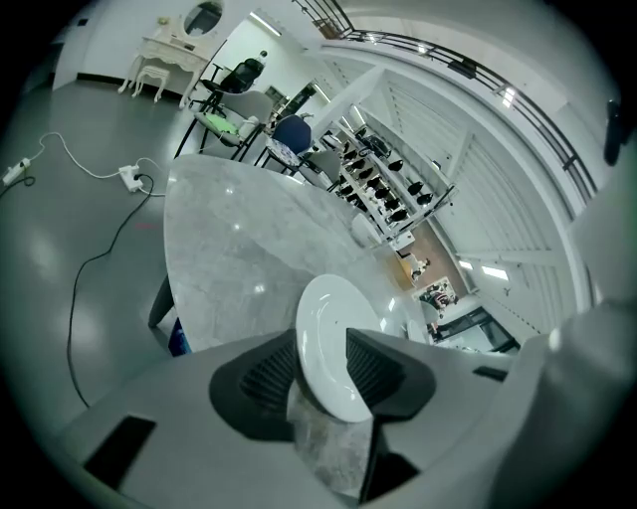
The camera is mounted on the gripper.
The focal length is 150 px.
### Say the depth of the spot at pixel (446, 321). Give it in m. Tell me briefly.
Around 3.18 m.

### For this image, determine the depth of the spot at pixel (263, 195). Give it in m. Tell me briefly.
Estimated at 0.18 m.

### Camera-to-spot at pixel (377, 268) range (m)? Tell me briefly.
Maybe 0.39 m.

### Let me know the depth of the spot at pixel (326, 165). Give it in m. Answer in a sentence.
It's about 1.67 m away.

